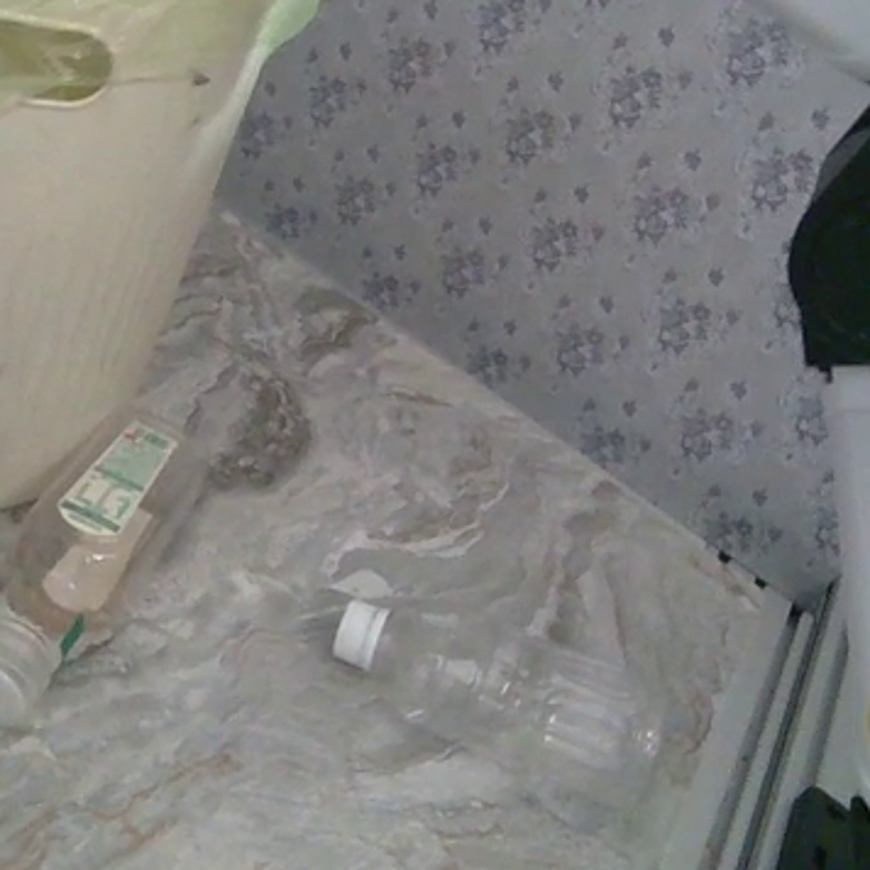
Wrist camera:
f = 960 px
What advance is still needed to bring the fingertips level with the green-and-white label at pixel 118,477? About 31.3 cm.
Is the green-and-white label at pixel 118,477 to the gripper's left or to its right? Left.
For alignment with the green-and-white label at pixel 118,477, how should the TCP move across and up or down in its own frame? Left 13.0 cm and down 19.3 cm.
